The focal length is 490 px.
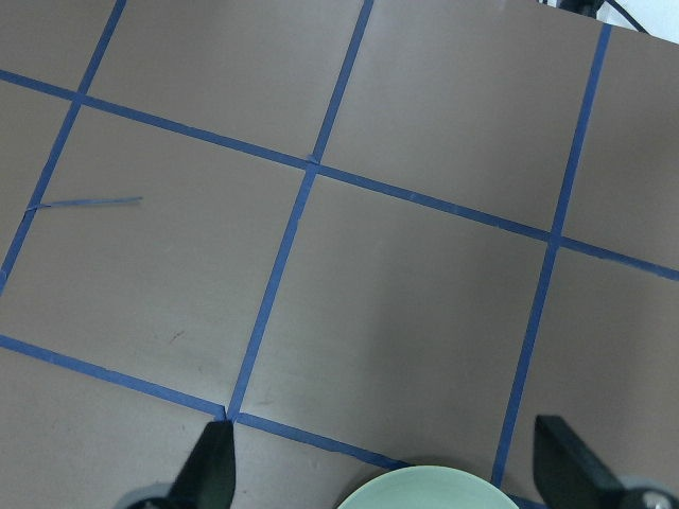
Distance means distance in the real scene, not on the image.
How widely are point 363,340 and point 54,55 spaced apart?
416 mm

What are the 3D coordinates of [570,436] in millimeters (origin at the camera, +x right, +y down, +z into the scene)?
(61, 48, 131)

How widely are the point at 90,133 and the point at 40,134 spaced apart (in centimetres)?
4.9

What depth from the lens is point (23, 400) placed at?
0.43m

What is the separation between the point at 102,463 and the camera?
42.8 centimetres

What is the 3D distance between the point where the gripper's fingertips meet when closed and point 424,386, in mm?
296

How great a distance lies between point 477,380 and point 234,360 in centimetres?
22.0

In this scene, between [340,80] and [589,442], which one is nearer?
[589,442]

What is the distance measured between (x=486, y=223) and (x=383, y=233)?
0.10m

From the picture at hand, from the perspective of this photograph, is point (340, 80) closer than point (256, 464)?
No

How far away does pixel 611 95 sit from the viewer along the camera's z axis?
49.4 centimetres

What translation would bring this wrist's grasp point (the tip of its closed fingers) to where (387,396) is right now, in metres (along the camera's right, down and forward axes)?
(0.028, 0.068, 0.281)

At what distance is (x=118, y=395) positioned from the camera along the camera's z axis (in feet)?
1.44

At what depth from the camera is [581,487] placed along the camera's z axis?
11.7 centimetres

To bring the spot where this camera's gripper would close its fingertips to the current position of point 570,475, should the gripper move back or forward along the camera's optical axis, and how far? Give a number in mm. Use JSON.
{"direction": "back", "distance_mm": 37}

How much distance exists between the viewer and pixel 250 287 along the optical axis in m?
0.46

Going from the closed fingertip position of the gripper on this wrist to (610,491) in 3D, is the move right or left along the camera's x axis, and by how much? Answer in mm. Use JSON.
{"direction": "right", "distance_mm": 48}

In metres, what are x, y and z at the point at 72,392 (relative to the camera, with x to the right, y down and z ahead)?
(-0.240, 0.122, 0.437)

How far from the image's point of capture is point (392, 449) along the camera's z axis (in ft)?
1.43

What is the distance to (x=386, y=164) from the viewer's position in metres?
0.48

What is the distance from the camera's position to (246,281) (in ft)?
1.50

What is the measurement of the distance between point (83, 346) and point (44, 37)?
31.2 cm

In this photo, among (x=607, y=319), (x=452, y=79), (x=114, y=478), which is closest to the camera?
(x=114, y=478)

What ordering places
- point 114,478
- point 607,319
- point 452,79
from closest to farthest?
point 114,478
point 607,319
point 452,79

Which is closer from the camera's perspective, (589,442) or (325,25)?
(589,442)

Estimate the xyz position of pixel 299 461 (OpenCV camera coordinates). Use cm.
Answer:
(-3.7, 18.0, 43.1)

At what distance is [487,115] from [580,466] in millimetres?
426
